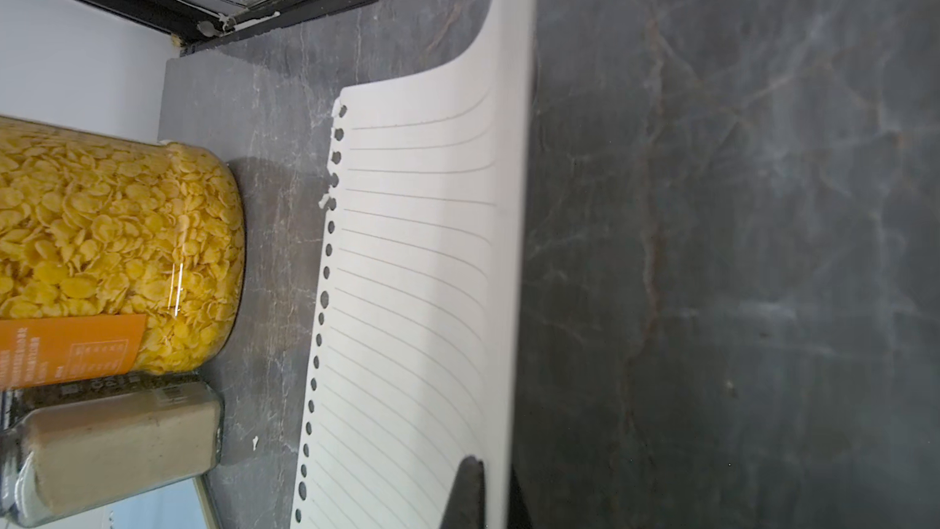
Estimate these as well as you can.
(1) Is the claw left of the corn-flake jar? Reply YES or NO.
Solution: NO.
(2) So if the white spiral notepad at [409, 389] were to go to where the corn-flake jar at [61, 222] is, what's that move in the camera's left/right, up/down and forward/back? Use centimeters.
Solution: Left: 16.6 centimeters, up: 5.5 centimeters, forward: 4.5 centimeters.
